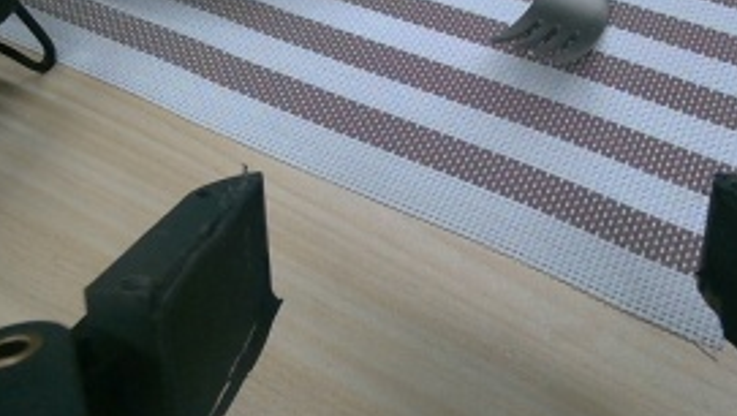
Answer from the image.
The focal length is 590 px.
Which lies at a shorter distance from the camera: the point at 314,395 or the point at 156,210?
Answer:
the point at 314,395
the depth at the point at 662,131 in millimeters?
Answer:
around 151 mm
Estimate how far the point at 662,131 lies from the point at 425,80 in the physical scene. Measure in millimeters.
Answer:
around 68 mm
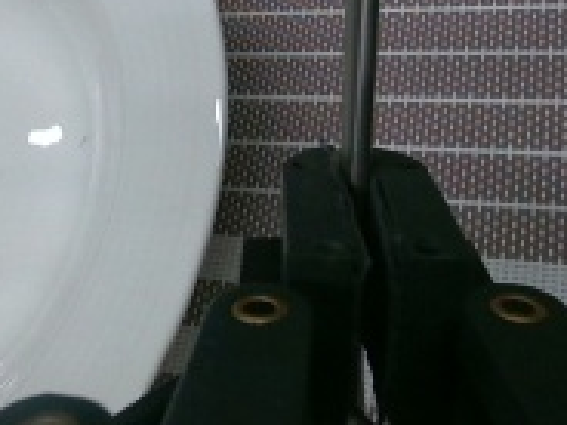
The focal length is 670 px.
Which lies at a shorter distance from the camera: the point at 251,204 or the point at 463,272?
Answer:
the point at 463,272
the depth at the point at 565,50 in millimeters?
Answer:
around 154 mm
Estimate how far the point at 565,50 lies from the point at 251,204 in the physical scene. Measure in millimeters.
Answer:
around 83 mm
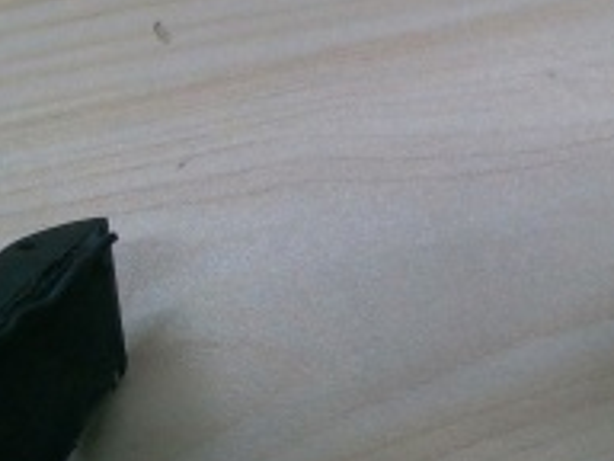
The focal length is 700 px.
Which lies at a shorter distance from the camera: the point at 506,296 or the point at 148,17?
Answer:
the point at 506,296
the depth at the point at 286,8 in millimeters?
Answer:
around 129 mm
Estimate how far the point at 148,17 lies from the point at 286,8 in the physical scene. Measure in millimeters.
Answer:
around 25 mm
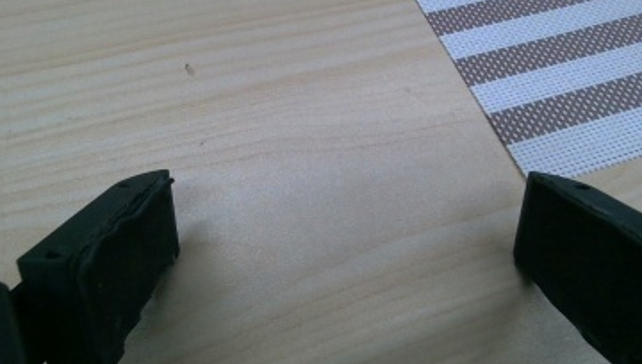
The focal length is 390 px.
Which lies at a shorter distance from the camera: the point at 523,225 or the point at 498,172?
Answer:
the point at 523,225
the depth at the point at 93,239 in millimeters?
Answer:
around 62 mm
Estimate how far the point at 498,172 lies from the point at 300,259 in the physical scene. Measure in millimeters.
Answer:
around 61 mm
